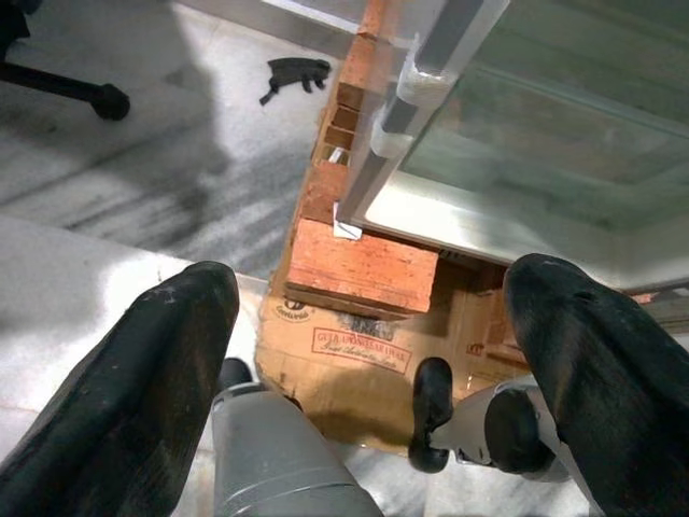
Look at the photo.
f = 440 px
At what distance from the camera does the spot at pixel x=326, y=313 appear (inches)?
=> About 30 inches.
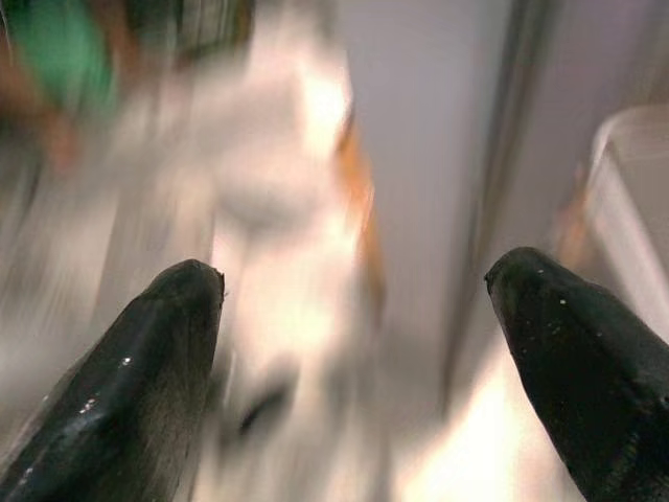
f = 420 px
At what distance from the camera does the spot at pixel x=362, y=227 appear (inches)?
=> About 40 inches.
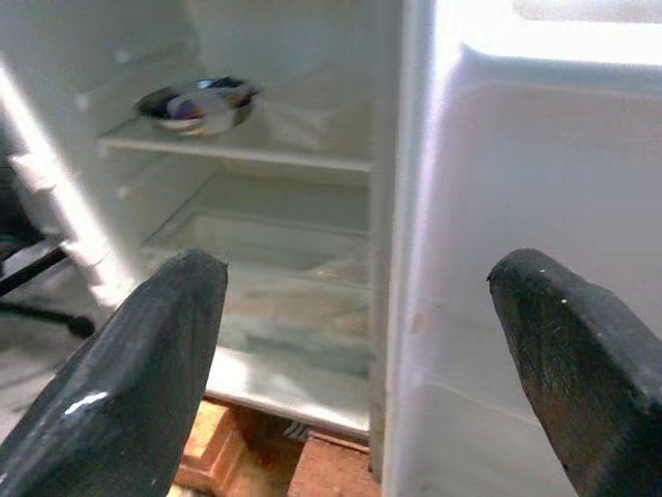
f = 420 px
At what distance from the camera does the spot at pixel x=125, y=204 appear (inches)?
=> About 23 inches.
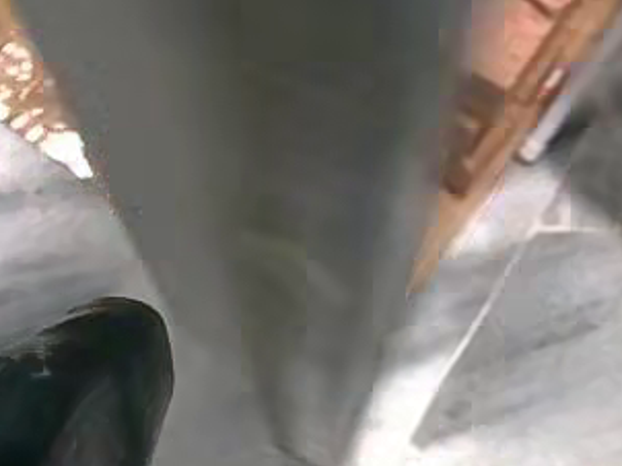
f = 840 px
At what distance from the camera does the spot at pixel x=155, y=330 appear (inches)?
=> About 4 inches.
